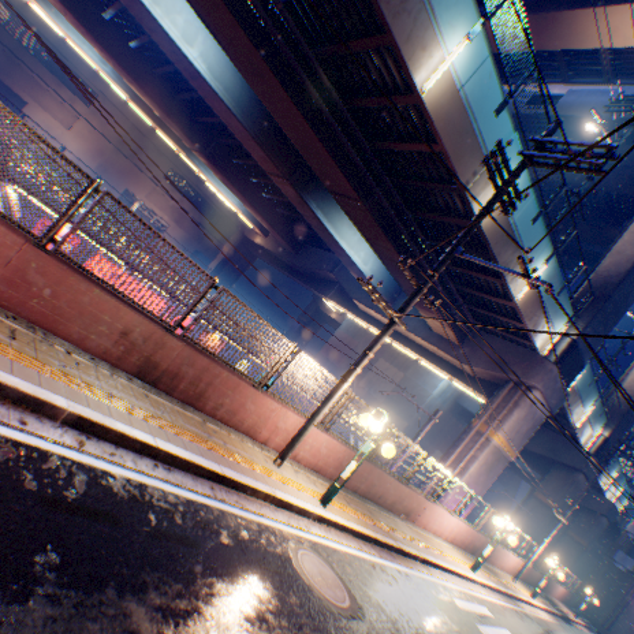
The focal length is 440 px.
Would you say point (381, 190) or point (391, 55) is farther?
point (381, 190)

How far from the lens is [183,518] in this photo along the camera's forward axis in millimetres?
5320

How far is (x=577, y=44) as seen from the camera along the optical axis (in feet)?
75.3

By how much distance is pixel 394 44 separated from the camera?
416 inches

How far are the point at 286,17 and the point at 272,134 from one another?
23.9ft

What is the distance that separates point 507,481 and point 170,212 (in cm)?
7261

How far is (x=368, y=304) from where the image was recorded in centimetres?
2905

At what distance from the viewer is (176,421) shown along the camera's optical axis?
7.31m

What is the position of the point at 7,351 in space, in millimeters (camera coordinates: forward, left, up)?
(5040, 3744, -417)

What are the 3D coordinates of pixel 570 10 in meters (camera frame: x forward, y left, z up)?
(21.83, -12.19, 14.89)

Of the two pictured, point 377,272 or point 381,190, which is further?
point 377,272

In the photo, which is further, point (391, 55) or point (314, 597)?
point (391, 55)

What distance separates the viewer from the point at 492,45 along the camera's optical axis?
26.2 m

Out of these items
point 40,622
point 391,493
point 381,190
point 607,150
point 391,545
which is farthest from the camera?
point 381,190

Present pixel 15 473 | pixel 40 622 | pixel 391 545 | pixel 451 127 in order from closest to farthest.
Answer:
pixel 40 622 → pixel 15 473 → pixel 391 545 → pixel 451 127

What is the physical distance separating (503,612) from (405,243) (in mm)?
13714

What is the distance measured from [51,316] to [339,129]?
10975 mm

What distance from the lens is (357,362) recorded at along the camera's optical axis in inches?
383

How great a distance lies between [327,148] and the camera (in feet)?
47.7

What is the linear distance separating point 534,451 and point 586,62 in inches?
979

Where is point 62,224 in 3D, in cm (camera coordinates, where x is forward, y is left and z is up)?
(602, 367, 133)

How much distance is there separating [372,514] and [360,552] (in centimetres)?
315

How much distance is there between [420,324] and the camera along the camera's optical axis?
2604 cm
